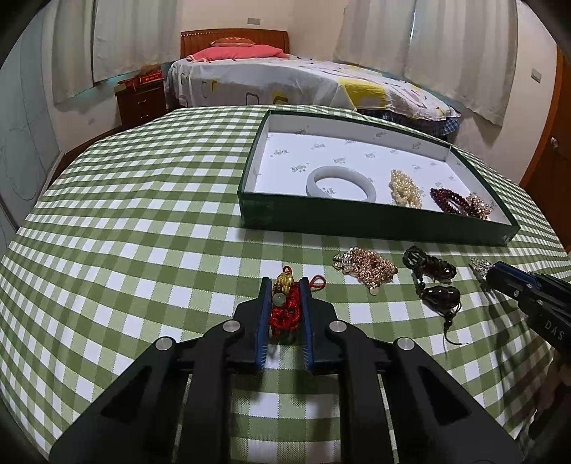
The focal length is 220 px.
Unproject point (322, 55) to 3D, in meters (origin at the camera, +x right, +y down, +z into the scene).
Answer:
(0.398, -1.914, 1.826)

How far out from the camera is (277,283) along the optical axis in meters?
0.124

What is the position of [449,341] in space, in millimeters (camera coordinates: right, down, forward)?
(115, 78, 108)

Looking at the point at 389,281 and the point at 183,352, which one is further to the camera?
the point at 389,281

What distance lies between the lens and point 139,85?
124.9 centimetres

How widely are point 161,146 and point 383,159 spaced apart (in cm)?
32.0

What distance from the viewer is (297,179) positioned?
0.715 feet

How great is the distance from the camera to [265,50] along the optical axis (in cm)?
159.7

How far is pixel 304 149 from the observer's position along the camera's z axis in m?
0.269

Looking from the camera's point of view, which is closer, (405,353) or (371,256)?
(405,353)

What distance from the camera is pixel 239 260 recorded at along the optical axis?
14.9 cm

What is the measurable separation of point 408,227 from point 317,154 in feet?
0.492

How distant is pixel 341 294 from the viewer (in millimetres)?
135

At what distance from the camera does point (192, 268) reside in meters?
0.140

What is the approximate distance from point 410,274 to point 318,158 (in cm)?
17.2

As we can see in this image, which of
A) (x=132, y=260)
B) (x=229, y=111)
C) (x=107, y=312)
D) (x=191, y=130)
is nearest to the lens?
(x=107, y=312)

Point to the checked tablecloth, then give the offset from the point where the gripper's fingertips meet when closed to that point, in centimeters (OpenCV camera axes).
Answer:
[142, 232], offset (-12.1, -3.3, 2.7)

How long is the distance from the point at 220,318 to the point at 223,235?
0.216ft

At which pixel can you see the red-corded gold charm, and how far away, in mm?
(283, 303), 113 mm
